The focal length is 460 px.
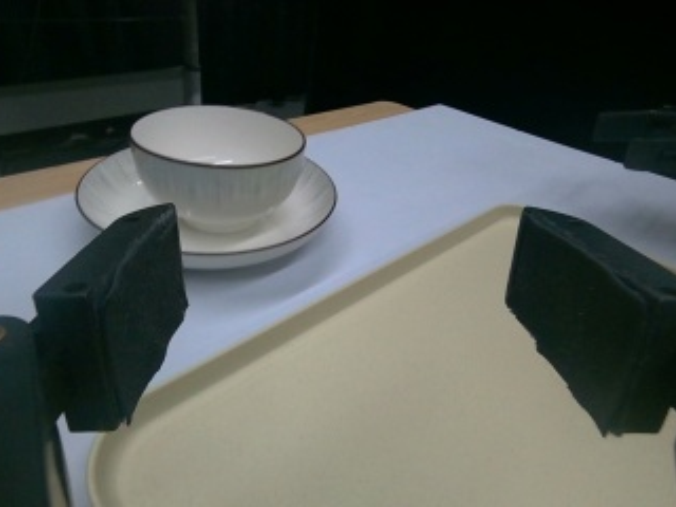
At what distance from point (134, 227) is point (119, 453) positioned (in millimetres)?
140

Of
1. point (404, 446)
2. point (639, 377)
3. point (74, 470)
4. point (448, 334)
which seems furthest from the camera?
point (448, 334)

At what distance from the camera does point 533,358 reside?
266 mm

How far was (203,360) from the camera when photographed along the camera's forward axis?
216mm

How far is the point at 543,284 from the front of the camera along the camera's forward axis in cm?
9.8

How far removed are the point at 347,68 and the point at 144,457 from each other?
1453 mm

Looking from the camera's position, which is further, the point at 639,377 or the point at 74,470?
the point at 74,470

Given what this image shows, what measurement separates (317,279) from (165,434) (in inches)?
5.47

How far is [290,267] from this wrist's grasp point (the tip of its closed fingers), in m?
0.207

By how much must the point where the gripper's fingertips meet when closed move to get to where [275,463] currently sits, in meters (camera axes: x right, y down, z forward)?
(-0.026, 0.093, 0.084)

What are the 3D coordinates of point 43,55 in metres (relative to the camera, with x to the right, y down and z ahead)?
(-1.083, -0.726, 1.624)

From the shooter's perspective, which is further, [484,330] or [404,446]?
[484,330]

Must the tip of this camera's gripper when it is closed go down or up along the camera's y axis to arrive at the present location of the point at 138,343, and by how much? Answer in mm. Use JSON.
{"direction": "down", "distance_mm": 21}

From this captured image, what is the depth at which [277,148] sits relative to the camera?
34.3cm

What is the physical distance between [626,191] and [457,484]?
429mm

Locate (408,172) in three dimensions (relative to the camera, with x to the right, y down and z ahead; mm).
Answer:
(72, -83, 474)

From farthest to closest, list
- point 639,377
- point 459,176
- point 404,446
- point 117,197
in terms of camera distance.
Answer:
point 459,176 → point 117,197 → point 404,446 → point 639,377

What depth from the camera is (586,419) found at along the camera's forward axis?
235 mm

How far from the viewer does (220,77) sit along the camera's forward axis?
8.189ft

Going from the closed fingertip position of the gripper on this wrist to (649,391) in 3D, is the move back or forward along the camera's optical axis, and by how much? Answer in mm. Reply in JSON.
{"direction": "back", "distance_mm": 32}

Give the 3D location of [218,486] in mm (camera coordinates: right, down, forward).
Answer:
(-48, 93, 180)

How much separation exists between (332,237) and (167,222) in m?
0.258

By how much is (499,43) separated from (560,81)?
0.174m

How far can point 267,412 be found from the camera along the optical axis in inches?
8.33

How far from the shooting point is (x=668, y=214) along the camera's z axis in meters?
0.459

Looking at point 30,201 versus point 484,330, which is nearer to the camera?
point 484,330

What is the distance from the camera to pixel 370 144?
0.527 m
